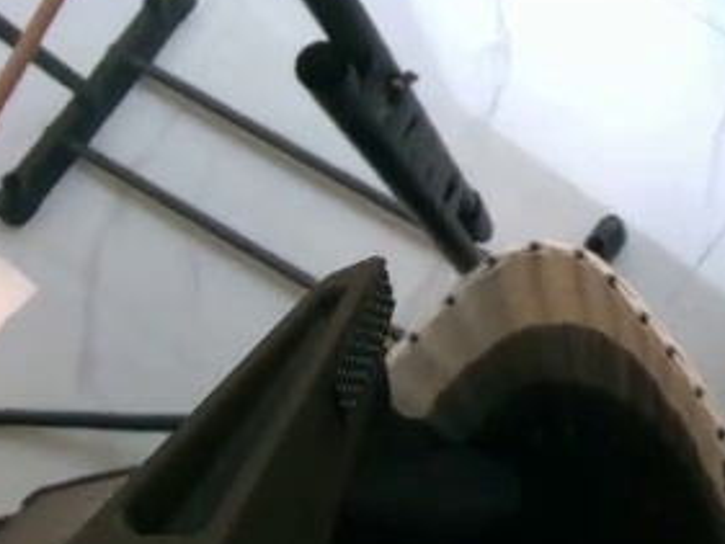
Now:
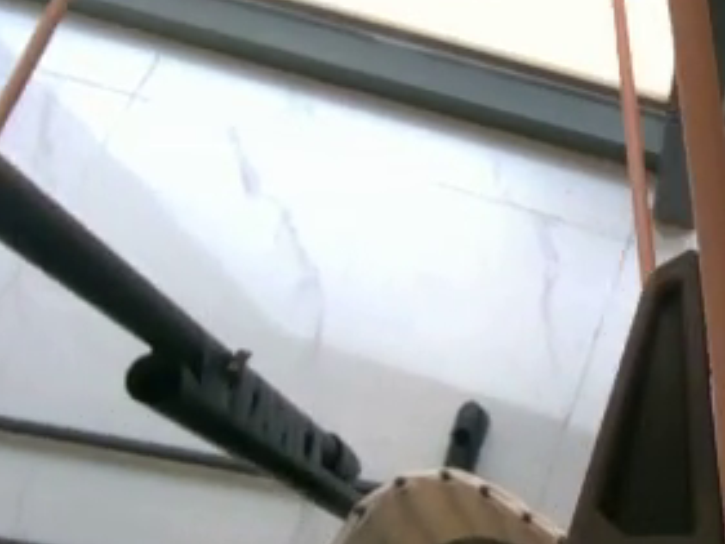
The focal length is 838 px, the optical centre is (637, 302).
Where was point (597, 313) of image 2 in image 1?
out of view
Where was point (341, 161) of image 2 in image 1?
out of view
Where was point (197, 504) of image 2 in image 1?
[349, 224]
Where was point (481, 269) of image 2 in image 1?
[665, 84]
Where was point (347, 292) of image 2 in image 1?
[532, 68]
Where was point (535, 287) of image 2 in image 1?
[712, 117]
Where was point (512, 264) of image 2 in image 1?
[697, 87]
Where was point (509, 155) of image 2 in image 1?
out of view
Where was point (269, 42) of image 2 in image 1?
out of view
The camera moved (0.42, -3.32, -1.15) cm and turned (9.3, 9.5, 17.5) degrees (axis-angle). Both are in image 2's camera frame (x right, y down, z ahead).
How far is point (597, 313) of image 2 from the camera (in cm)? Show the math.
In image 1: out of view, so can't triangulate
Estimated depth ~ 109.5 cm
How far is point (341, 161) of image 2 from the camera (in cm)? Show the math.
In image 1: out of view, so can't triangulate
Estimated depth ~ 110.6 cm
